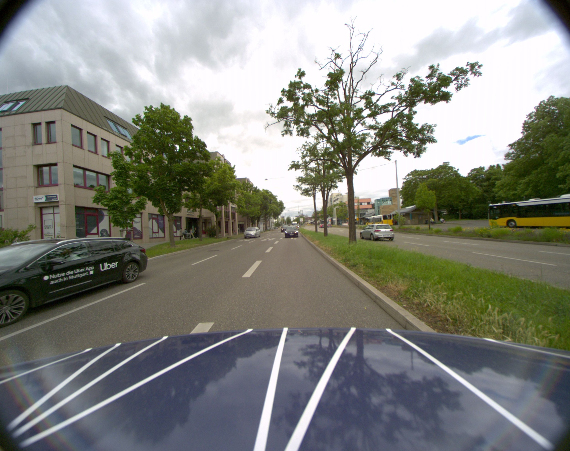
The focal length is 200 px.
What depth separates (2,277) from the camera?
3.69 meters

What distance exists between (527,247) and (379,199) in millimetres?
59830

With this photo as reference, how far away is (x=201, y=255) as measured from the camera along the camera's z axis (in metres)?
12.9

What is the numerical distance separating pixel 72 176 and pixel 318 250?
65.6 feet

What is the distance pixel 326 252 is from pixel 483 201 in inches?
2691

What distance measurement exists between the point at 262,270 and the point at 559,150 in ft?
117

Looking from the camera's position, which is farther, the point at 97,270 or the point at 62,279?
the point at 97,270

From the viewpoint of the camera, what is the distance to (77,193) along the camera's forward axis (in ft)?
53.6

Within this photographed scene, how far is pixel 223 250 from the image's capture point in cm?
1526

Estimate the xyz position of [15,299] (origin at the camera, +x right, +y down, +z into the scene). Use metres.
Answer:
(-4.78, 1.27, 3.54)

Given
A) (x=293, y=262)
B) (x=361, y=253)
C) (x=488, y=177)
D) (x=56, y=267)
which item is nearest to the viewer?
(x=56, y=267)

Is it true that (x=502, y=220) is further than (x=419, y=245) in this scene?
Yes

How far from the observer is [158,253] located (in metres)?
12.6

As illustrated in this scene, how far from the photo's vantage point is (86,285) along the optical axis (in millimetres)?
4779

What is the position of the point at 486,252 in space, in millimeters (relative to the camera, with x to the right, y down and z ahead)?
(10054, 1241, 10068)

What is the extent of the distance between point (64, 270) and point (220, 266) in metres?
5.04

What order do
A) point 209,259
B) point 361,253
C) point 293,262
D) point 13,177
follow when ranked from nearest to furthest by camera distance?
point 361,253 → point 293,262 → point 209,259 → point 13,177

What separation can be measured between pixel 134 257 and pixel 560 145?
3629 centimetres

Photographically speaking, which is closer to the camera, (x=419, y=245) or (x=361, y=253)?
(x=361, y=253)

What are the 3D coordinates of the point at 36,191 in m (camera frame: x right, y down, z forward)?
(-19.58, -2.84, 15.69)

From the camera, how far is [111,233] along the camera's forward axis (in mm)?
19093

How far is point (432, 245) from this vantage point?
13.4m

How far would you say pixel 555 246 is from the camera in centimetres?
1104
